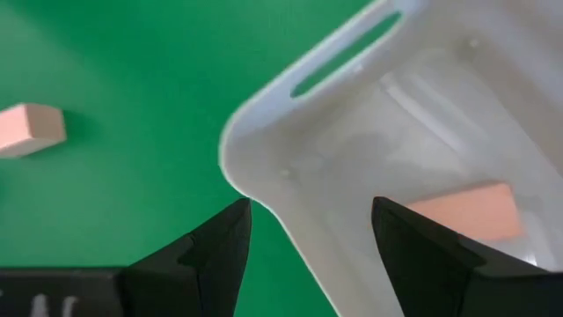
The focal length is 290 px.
Along the tool axis, the peach block at (462, 211) sits beyond the tool tip by 30 millimeters.
In camera coordinates, the white tray at (290, 132) has a depth of 181 millimeters.
Viewed through the wrist-mounted camera, the white tray at (290, 132) is displaced vertically from the gripper's boresight by 9 millimeters up.
The left/right displacement of the peach block at (462, 211) relative to the tool tip is 81 millimeters right.
The side offset from the fingertips to the white tray at (290, 132) works out to 5 millimeters left.
